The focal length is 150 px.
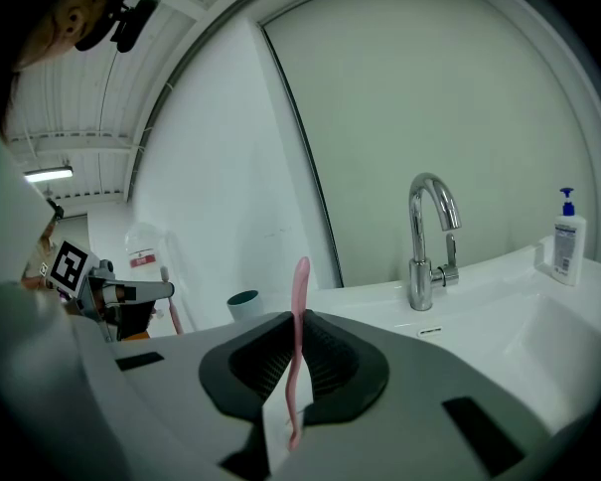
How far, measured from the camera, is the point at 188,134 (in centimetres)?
64.2

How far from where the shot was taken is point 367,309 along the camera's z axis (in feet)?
1.05

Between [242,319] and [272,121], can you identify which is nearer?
[242,319]

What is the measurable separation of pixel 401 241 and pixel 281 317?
0.43m

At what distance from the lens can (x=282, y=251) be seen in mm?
449

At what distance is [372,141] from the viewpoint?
0.38 metres

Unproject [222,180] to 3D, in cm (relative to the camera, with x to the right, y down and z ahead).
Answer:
(-31.4, -23.9, 53.3)

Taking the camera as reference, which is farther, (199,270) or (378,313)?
(199,270)

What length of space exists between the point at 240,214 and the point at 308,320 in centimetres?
49.1

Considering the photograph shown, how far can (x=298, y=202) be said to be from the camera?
0.41 metres

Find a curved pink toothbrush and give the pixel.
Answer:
(300, 281)

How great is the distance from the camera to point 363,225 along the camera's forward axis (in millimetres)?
433

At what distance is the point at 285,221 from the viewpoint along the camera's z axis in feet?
1.40

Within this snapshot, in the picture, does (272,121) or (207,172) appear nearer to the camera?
(272,121)

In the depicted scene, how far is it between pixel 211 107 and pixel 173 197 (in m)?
0.61

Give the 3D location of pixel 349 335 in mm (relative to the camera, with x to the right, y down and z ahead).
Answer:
(26, 51, 72)

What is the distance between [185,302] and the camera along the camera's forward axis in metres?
0.98

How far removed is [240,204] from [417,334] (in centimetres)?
60.3
